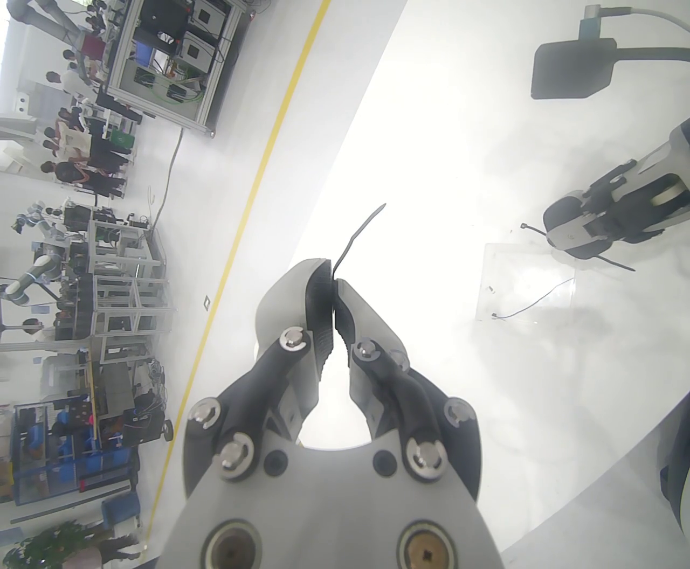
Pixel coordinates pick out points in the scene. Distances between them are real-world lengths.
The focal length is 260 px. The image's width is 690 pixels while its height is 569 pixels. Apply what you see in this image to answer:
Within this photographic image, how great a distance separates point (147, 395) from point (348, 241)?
14.367ft

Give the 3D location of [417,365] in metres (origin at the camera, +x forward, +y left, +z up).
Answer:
(0.398, -0.128, -0.125)

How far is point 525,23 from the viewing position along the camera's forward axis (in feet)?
1.030

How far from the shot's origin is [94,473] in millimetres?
3751

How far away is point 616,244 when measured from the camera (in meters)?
0.254

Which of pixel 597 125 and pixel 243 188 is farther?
pixel 243 188

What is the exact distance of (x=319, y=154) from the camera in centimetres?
157.7

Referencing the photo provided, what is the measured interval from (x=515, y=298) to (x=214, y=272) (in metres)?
2.580

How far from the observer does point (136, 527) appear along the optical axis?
408.6 centimetres

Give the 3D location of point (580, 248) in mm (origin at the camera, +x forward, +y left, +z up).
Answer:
(220, -220, 32)

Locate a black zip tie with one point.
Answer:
[355,236]

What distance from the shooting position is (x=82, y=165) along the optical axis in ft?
14.059

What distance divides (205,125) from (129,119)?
3346mm

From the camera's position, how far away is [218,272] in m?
2.422

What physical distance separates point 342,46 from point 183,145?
2.773 m

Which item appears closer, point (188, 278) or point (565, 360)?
point (565, 360)

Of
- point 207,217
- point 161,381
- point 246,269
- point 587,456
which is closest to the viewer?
point 587,456

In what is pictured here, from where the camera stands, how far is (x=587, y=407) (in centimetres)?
26.2
